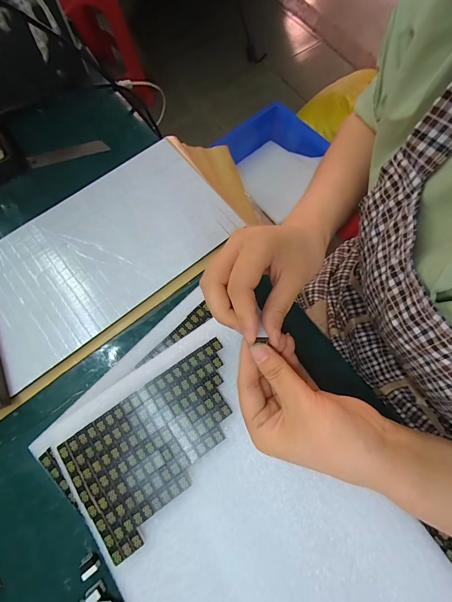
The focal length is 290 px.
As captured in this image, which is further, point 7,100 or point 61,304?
point 7,100

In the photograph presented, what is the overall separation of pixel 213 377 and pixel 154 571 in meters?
0.145

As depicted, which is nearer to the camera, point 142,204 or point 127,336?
point 127,336

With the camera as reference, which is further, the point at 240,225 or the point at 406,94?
the point at 240,225

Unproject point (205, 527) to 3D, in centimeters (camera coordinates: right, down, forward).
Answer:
(-1.6, 17.4, 22.4)

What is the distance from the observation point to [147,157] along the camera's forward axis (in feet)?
1.125

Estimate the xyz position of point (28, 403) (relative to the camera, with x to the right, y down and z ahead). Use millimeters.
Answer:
(-183, 95, 273)

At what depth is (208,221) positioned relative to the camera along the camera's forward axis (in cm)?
32.5

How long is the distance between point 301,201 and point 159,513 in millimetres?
299

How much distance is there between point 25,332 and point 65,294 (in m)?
0.052

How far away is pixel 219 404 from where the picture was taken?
0.812 ft

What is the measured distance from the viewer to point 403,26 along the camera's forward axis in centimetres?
24.3

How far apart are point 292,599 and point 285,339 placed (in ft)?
0.611

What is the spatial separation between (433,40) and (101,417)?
35.7cm

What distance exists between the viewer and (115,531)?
22.1 centimetres

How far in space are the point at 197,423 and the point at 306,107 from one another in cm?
126.9

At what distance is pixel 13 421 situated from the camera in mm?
268

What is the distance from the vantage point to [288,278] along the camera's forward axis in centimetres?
21.8

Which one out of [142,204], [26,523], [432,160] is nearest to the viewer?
[432,160]

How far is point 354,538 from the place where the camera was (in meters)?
0.223

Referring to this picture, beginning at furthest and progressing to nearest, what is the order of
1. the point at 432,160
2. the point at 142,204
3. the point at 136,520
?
the point at 142,204 > the point at 136,520 > the point at 432,160

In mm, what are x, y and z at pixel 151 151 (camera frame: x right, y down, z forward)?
(-87, -177, 345)

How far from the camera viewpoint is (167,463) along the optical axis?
0.233 metres
